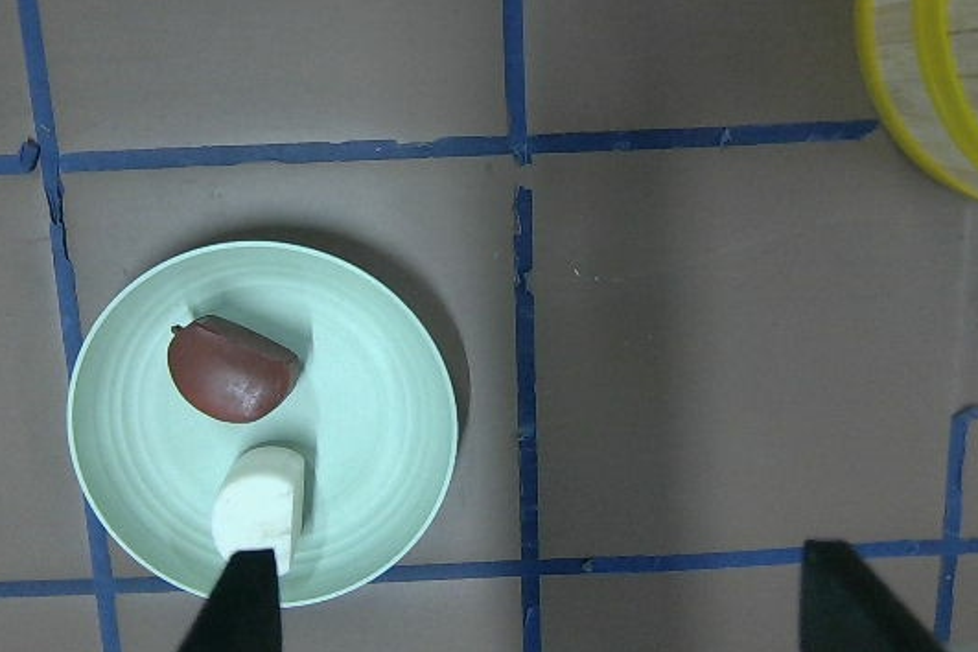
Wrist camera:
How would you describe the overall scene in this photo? A grey-brown surface is marked into a grid with strips of blue tape. A round, pale green plate holding a reddish-brown object and a white object sits on the left, and part of a round, yellow-rimmed item shows in the top right corner. Two dark gripper fingers reach in from the bottom edge.
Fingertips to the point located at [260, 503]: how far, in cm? 30.4
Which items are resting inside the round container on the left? A reddish-brown object and a white object
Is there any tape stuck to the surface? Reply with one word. Yes
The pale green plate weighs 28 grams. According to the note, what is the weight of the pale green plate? The pale green plate weighs 28 grams.
